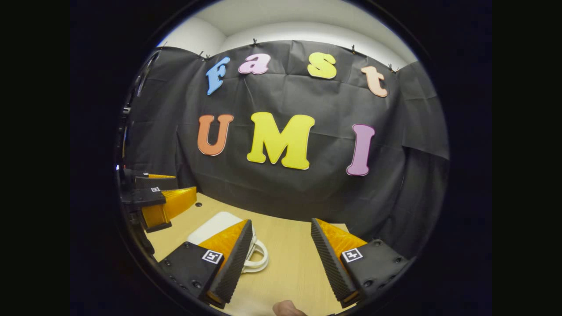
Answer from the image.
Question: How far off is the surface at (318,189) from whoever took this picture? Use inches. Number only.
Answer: 30.3

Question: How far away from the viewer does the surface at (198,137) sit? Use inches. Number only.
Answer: 36.2

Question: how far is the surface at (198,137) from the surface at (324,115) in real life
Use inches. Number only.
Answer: 34.1

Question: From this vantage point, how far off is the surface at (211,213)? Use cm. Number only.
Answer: 79.0

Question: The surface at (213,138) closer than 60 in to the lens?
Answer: yep

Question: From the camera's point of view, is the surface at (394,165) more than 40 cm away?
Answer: yep

